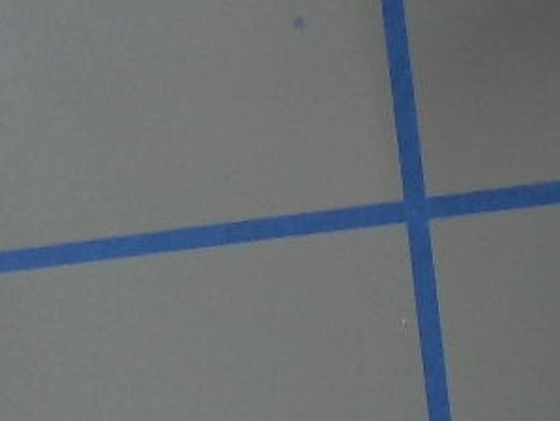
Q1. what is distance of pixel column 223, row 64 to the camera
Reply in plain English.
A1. The distance from the camera to pixel column 223, row 64 is 412 millimeters.

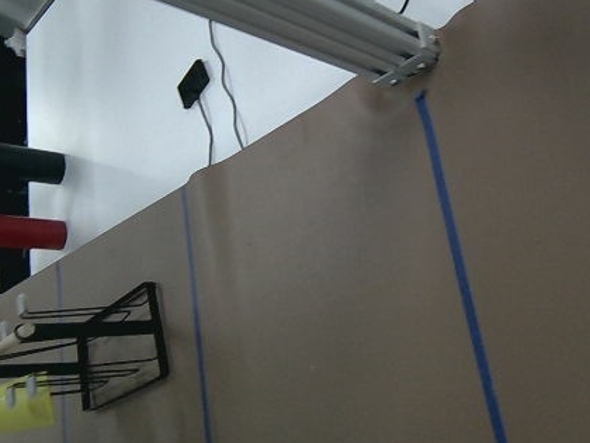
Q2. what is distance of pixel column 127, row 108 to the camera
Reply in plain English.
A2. The distance from the camera to pixel column 127, row 108 is 1247 millimeters.

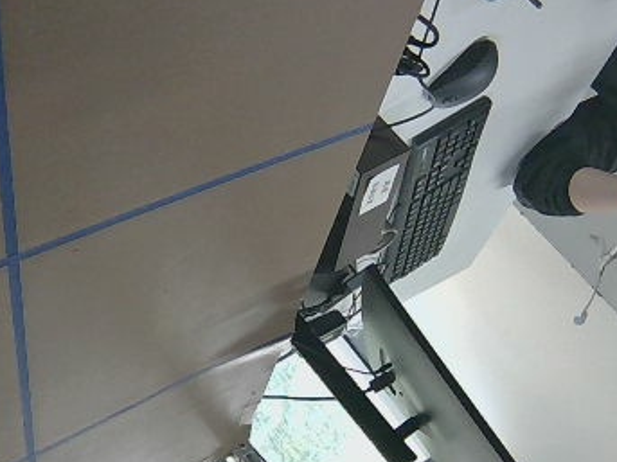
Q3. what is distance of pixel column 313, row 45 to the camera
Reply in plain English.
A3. The distance from the camera to pixel column 313, row 45 is 725 millimeters.

